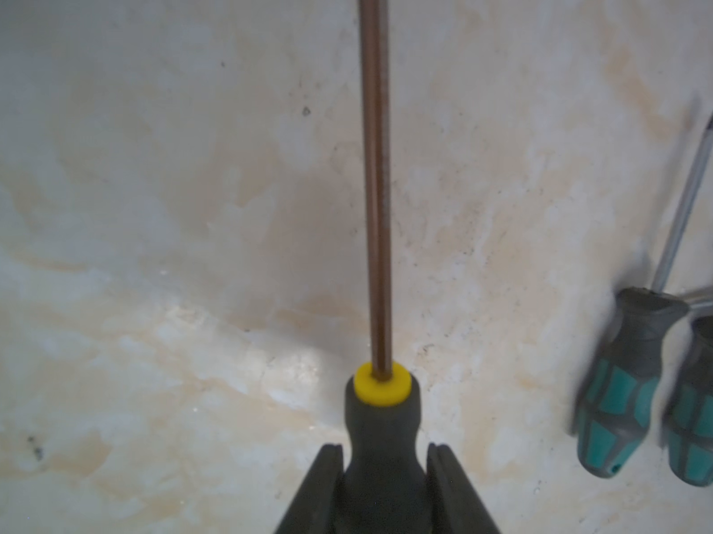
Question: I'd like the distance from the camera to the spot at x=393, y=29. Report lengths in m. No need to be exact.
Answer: 0.10 m

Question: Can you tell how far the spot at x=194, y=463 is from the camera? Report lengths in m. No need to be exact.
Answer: 0.13 m

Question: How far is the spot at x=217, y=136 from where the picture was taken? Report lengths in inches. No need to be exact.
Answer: 4 in

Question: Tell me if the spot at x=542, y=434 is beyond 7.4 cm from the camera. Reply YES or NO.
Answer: YES

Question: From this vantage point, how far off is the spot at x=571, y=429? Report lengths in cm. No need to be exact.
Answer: 17 cm

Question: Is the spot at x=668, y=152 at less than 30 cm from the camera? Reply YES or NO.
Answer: YES

